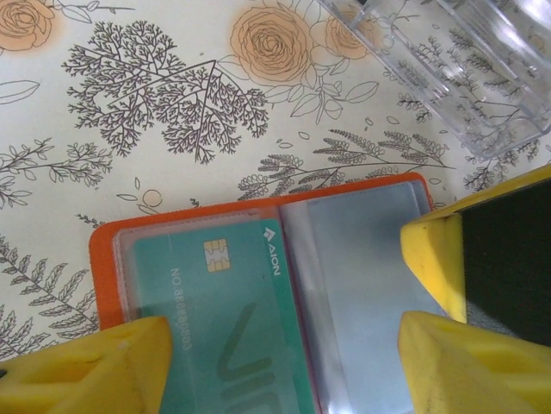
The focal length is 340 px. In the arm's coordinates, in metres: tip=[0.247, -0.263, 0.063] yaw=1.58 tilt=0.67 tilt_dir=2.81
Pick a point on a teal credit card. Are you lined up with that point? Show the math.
Teal credit card: pixel (219, 280)
Where the gripper would land, going straight down: (262, 315)
Error right in the picture ~ -0.016 m
Error up in the picture ~ 0.013 m
Picture right, in the arm's axes = (cos(yaw), sin(yaw)) = (cos(1.58), sin(1.58)) = (-0.009, 1.000)
Picture up, in the arm's axes = (-sin(yaw), cos(yaw)) = (-1.000, -0.009)
Move = error right * picture right + error up * picture up = -0.016 * (-0.009, 1.000) + 0.013 * (-1.000, -0.009) = (-0.013, -0.016) m
Goal = tip + move = (0.247, -0.263) + (-0.013, -0.016) = (0.234, -0.279) m
Distance to move = sqrt((-0.013)**2 + (-0.016)**2) = 0.021 m
Lined up (within 0.02 m)? 0.021 >= 0.02, so no
